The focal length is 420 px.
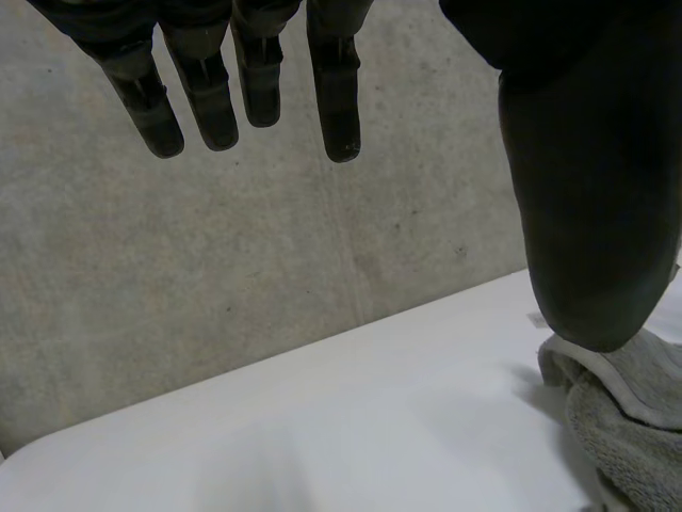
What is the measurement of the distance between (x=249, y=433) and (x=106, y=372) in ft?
0.910

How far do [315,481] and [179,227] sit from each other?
1.329ft

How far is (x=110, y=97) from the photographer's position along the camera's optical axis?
22.45 inches

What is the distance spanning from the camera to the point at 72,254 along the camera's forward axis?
0.589 meters

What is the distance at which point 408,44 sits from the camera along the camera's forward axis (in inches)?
26.71

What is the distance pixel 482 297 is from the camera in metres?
0.736

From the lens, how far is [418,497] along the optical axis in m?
0.363

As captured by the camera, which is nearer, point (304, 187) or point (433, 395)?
point (433, 395)

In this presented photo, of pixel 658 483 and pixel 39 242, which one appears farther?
pixel 39 242

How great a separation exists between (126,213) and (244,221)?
168 mm

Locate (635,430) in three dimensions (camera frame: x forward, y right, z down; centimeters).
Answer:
(32.0, 22.7, 13.2)

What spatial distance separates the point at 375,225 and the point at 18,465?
613 millimetres

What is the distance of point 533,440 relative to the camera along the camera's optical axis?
39.3cm

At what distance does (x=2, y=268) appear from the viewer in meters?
0.569

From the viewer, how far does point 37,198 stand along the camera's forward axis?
22.30 inches

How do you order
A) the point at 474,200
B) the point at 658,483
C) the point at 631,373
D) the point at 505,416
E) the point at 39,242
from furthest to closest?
the point at 474,200 → the point at 39,242 → the point at 505,416 → the point at 631,373 → the point at 658,483

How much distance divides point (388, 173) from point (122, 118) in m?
0.408

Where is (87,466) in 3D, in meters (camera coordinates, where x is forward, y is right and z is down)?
(0.515, -0.316, 0.257)

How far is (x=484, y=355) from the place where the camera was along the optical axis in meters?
0.559

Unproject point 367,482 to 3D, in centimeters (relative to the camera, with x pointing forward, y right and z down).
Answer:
(39.4, 2.4, 21.1)

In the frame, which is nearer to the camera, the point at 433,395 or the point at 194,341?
the point at 433,395

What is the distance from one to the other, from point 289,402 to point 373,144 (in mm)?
421

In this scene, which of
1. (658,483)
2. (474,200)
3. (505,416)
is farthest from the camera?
(474,200)
